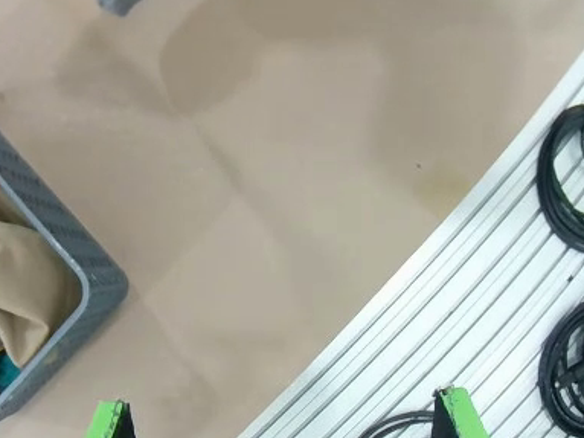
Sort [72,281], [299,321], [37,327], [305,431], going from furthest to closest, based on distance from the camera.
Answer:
[305,431] > [299,321] > [72,281] > [37,327]

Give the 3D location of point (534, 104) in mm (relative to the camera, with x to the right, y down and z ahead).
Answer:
(237, -112, 499)

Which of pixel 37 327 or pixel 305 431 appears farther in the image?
pixel 305 431

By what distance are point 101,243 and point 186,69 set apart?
18.3 centimetres

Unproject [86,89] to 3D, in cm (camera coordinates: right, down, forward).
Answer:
(-20.0, -12.8, 50.8)

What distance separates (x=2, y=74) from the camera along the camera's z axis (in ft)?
1.678

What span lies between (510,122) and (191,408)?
15.80 inches

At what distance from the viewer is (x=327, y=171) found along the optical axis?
0.497m

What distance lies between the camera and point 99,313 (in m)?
0.449

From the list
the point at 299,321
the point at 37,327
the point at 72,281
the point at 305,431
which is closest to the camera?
the point at 37,327

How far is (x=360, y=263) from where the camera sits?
49.1cm

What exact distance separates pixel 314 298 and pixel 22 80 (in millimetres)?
366

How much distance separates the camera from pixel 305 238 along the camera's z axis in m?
0.493

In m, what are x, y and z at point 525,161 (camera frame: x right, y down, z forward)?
(0.287, -0.072, 0.641)

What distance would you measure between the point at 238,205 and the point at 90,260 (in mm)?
143

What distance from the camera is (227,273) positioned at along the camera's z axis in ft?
1.617

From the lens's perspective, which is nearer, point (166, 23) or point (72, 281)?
point (72, 281)

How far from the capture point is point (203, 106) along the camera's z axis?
50.4 centimetres

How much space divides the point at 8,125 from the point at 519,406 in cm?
66.4

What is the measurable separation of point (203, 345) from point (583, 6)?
51.8cm

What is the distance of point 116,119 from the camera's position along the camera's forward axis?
505 mm

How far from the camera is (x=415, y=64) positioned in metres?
0.503

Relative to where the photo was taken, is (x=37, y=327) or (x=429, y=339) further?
(x=429, y=339)
